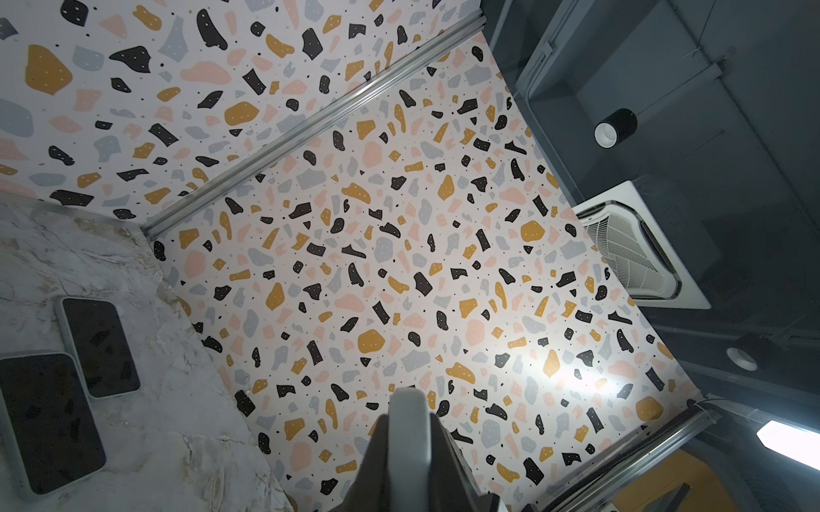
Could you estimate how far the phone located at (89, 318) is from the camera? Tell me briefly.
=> The distance from the camera to the phone located at (89, 318) is 42.5 centimeters.
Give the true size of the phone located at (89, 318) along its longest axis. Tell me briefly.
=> The longest side of the phone located at (89, 318) is approximately 14.9 centimeters.
